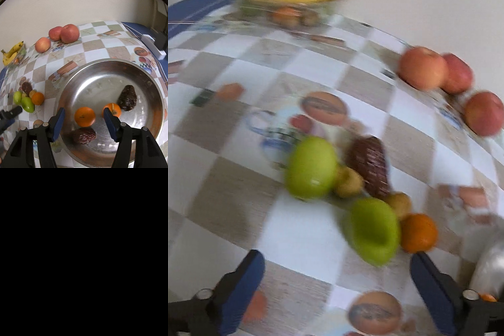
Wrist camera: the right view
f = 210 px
Prompt: Distance from the dark brown fruit near <370, 162> to the orange near <418, 232> in cm?
Response: 7 cm

Prompt: Work out how far the dark brown fruit near <370, 162> is from the camera's viewpoint. [cm]
Response: 17 cm

Prompt: Which sits in front relative to the camera, the orange near <418, 232> or the surface at <227, 292>?
Response: the surface at <227, 292>

Prompt: How far off is the surface at <186, 100> from whoever took this picture in cm?
Response: 17 cm

Prompt: Which sits in front relative to the camera, the surface at <206, 113> or the surface at <359, 100>?
Response: the surface at <206, 113>

Prompt: How far is the surface at <297, 112> from where the picture was taken in cm?
Response: 20 cm

Prompt: What distance separates the surface at <298, 88> from the camera in cm?
Response: 21 cm

Prompt: How far is the surface at <439, 76> from me, looking through this camera in cm?
Response: 24 cm

